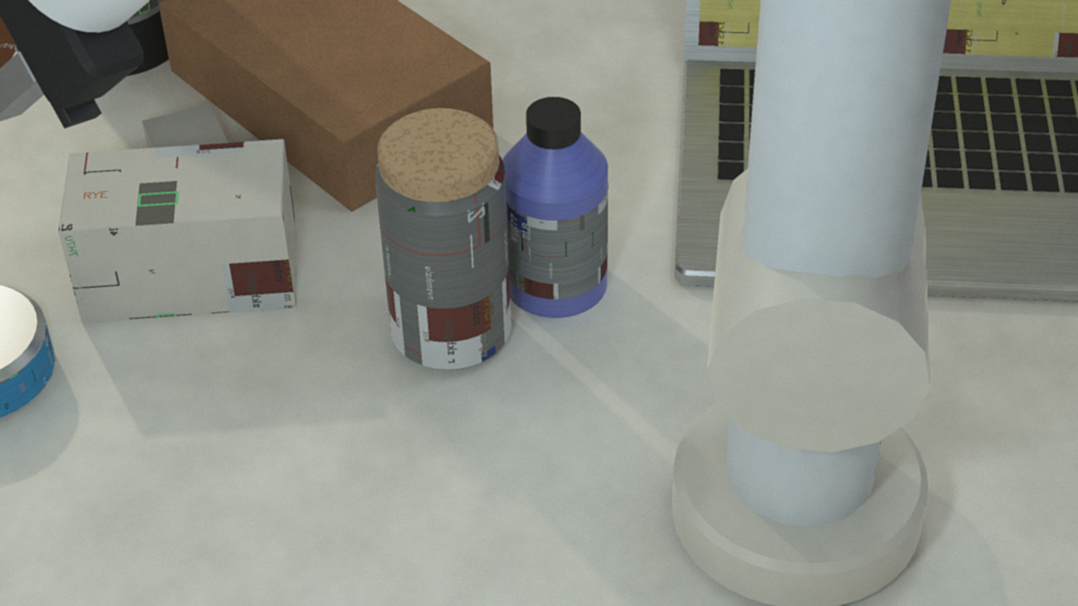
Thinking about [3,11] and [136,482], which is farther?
[136,482]

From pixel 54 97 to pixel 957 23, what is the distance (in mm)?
658

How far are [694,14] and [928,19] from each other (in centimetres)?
51.5

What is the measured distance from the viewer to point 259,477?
3.381 feet

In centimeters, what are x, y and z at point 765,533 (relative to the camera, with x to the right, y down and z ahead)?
(11.2, 11.3, 95.2)

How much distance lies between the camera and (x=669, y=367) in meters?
1.084

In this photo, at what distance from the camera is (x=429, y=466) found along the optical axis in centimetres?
103.4

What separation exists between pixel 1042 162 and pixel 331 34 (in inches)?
17.70

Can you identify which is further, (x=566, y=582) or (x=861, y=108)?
(x=566, y=582)

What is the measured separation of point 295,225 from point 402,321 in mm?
133

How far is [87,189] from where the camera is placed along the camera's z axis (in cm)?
109.2

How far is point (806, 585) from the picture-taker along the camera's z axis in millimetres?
944

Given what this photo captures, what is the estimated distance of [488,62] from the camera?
1.199 metres

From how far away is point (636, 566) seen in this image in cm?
98.3

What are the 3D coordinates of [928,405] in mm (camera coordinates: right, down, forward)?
(214, 56, 1059)

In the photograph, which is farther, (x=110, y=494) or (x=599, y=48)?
(x=599, y=48)

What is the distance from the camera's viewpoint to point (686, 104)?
48.65 inches
